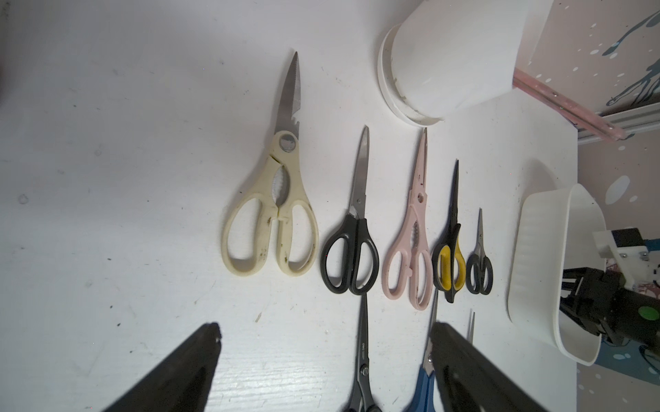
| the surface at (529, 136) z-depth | 44.3cm |
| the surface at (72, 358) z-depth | 14.6cm |
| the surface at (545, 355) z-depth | 41.6cm |
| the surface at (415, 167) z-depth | 29.6cm |
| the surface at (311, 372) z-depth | 21.7cm |
